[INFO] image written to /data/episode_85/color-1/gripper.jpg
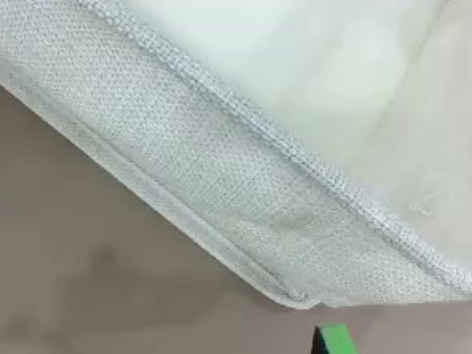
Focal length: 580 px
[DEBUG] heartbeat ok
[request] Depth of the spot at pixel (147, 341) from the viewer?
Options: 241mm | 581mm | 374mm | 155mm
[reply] 241mm
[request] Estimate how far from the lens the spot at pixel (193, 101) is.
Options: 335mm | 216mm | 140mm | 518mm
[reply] 140mm
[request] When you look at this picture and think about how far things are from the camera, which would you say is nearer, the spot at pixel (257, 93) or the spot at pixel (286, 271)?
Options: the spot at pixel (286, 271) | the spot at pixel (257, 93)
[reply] the spot at pixel (286, 271)
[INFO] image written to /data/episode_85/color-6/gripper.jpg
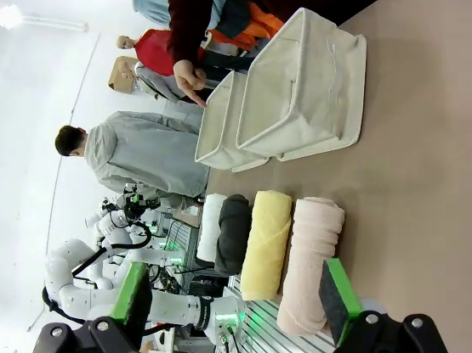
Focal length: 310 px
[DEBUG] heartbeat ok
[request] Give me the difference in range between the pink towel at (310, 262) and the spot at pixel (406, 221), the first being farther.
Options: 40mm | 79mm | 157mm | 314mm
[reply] 79mm
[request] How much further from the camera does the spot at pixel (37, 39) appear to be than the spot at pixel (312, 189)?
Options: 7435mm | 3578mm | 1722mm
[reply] 3578mm
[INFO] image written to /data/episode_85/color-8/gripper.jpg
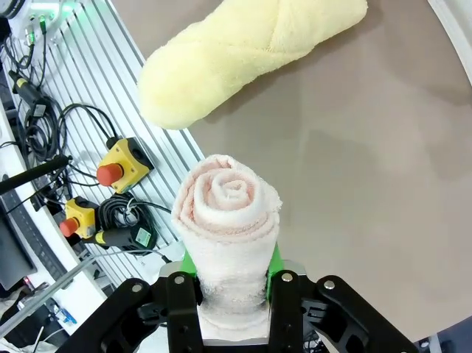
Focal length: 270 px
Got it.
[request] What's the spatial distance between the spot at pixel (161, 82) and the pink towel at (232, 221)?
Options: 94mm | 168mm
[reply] 168mm
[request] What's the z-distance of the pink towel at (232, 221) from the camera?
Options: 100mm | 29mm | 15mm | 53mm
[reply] 100mm
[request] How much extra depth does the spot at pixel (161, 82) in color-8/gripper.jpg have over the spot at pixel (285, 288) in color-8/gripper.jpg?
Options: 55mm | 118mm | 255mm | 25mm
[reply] 118mm
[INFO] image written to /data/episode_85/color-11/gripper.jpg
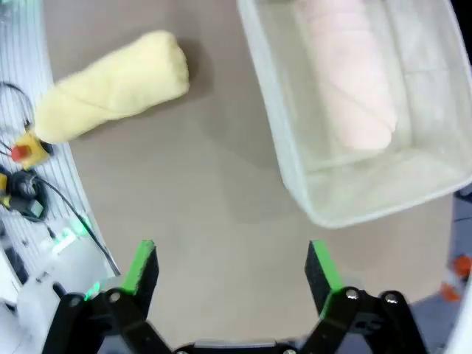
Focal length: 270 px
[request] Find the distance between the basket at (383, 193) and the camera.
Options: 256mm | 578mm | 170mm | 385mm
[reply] 256mm
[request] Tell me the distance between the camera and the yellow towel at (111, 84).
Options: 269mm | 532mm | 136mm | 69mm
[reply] 269mm
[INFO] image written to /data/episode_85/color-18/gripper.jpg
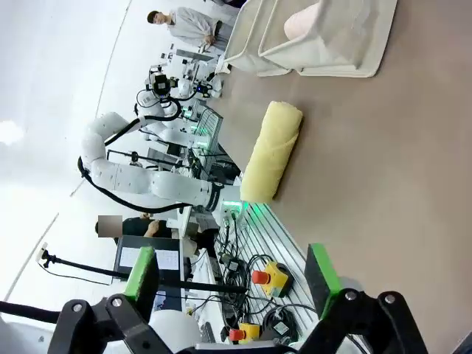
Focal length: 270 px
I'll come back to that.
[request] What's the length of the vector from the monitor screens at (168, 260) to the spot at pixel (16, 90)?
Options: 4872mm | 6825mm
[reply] 4872mm
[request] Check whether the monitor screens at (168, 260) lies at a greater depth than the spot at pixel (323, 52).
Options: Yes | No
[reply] Yes
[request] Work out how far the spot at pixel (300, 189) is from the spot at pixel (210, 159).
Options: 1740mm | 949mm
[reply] 1740mm
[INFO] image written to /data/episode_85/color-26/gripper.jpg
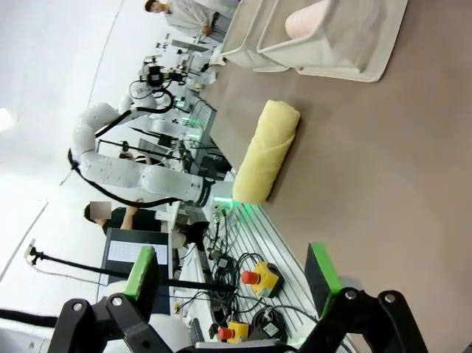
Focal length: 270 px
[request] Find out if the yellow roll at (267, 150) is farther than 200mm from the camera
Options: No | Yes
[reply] Yes
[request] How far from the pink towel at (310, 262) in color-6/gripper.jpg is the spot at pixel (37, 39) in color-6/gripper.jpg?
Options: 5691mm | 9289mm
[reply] 5691mm
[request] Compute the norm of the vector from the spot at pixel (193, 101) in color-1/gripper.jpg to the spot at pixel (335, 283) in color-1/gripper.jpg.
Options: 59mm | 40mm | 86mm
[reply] 86mm
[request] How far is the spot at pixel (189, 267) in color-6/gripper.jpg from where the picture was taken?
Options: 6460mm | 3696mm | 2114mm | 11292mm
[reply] 2114mm
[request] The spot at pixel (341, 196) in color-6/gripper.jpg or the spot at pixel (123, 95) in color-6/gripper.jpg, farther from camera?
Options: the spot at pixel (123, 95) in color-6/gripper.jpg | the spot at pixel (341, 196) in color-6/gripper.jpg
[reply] the spot at pixel (123, 95) in color-6/gripper.jpg
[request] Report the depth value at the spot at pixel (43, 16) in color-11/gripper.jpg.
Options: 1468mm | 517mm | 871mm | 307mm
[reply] 307mm
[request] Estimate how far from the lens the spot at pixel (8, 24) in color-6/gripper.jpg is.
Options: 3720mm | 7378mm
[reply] 3720mm
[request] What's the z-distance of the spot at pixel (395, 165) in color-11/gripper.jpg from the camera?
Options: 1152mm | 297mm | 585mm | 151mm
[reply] 297mm
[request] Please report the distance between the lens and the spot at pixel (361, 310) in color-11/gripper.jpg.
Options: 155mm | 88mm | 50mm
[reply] 88mm
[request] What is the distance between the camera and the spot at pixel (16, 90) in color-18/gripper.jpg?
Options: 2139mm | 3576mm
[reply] 3576mm
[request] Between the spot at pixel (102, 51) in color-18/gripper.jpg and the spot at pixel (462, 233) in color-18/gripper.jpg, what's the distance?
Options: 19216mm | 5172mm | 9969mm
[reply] 5172mm
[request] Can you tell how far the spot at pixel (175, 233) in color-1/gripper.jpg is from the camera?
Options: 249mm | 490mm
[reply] 249mm
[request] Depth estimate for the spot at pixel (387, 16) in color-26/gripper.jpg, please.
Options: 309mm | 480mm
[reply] 309mm
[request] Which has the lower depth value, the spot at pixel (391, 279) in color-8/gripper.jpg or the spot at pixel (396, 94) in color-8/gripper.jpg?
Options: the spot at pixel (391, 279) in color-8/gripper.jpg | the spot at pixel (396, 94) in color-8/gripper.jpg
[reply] the spot at pixel (396, 94) in color-8/gripper.jpg
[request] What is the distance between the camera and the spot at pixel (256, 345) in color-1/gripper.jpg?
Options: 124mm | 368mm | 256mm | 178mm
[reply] 256mm
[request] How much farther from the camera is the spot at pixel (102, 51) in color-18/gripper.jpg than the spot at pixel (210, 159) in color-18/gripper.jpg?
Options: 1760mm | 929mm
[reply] 1760mm
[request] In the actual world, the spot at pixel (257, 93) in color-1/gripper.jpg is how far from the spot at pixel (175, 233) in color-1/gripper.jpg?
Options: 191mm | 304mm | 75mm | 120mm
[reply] 75mm
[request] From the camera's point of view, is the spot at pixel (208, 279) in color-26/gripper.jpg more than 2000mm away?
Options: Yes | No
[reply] No
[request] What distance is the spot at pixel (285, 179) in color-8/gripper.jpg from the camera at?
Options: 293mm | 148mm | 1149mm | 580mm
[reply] 293mm
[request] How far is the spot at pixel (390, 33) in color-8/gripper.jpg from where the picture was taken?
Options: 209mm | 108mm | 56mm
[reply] 209mm
